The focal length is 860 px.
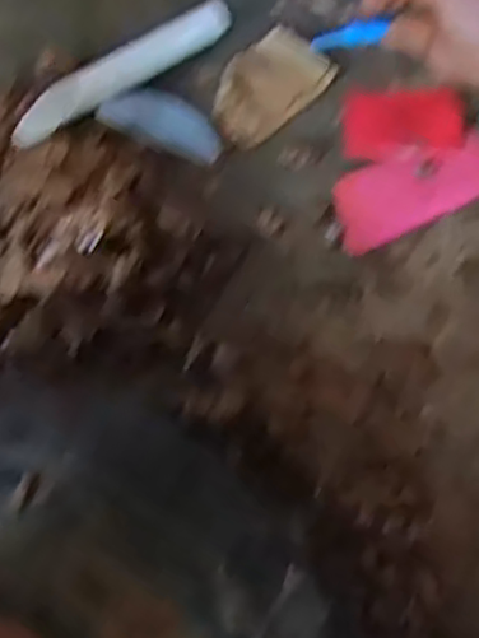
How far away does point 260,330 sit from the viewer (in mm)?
484

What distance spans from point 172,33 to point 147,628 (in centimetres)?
34.7

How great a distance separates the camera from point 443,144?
0.519 metres

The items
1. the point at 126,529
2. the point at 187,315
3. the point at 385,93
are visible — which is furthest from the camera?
the point at 385,93

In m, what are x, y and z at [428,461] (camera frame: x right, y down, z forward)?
(0.103, 0.077, 0.469)

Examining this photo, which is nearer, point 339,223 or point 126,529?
point 126,529

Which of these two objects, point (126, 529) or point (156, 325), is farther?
point (156, 325)

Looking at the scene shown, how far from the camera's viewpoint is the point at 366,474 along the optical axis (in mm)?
460

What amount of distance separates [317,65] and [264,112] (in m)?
0.046

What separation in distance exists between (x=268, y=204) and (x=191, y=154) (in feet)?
0.187

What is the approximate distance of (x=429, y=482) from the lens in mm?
465

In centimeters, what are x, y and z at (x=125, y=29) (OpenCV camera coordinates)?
(-7.9, -20.0, 58.3)

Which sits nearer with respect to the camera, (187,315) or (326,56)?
(187,315)

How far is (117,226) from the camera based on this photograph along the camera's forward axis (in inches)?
18.46

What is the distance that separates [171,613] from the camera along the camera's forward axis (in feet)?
1.182

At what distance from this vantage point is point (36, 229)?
18.39 inches

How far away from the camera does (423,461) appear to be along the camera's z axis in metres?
0.468

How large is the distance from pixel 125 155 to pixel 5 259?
0.091m

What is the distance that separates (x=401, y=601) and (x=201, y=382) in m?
0.152

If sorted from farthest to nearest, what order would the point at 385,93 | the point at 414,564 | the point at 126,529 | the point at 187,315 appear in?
the point at 385,93 → the point at 187,315 → the point at 414,564 → the point at 126,529

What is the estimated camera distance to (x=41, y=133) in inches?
19.68

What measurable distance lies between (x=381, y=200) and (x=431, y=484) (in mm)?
171

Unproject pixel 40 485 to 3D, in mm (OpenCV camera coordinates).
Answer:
(-86, 72, 376)
